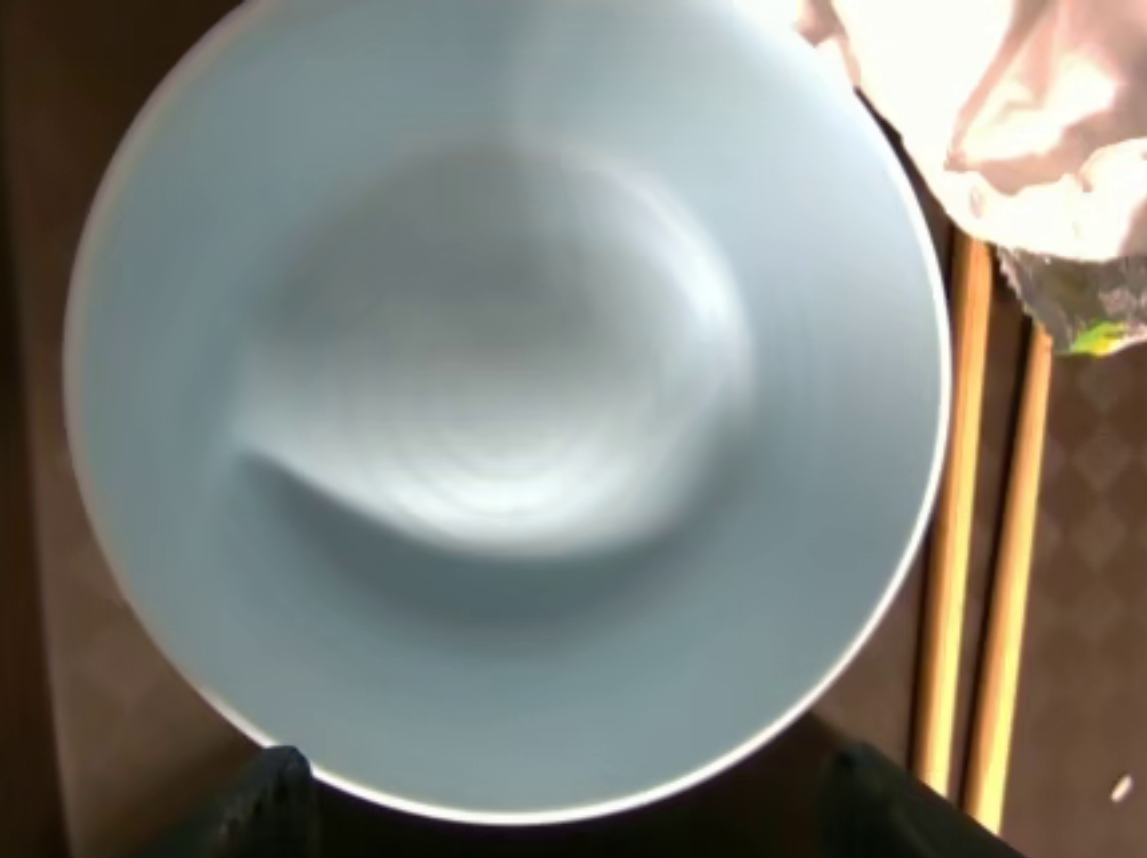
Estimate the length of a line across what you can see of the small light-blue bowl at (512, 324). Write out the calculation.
Physical size ≈ 11.9 cm
Edges: (68, 411), (945, 411)
Size in the image = 945 − 68 = 877 px
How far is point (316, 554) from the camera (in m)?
0.151
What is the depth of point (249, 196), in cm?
13.4
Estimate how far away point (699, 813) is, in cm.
18.1
